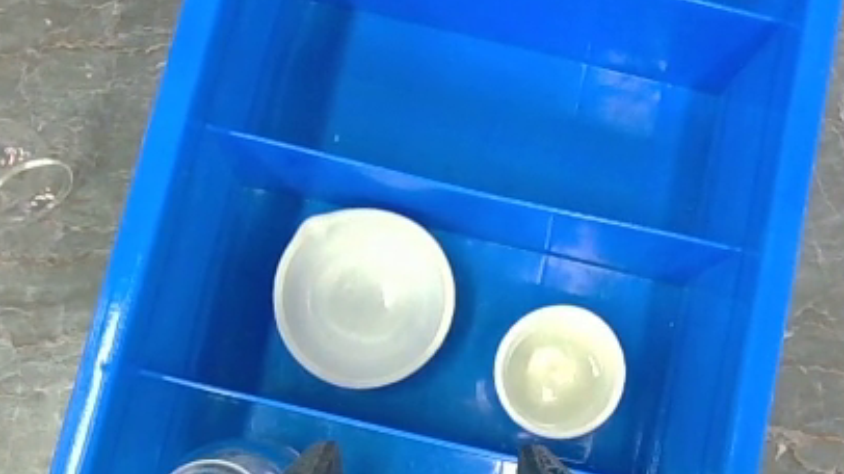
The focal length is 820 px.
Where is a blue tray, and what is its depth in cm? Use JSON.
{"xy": [556, 57], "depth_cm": 33.1}
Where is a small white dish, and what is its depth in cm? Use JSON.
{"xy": [366, 287], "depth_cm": 29.5}
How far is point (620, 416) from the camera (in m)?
0.313
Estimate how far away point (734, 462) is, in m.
0.234
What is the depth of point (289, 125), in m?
0.323
